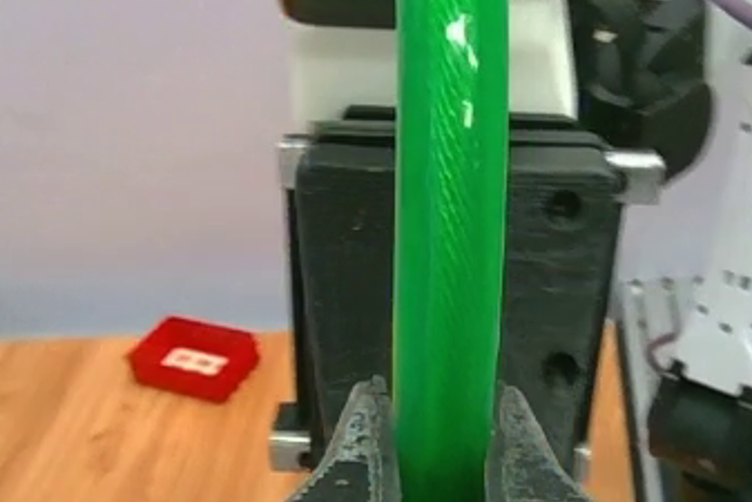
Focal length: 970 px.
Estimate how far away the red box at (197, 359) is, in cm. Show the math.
True span ~ 11.1 cm
Edge pixels: (137, 345), (252, 372)
Span in pixels = sqrt((252 - 137)**2 + (372 - 345)**2) = 118 px
Distance from the camera = focal length * true span / span in pixels = 970 * 11.1 / 118 = 91.2 cm
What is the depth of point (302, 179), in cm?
17.9
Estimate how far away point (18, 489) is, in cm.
76.7
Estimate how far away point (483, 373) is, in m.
0.104
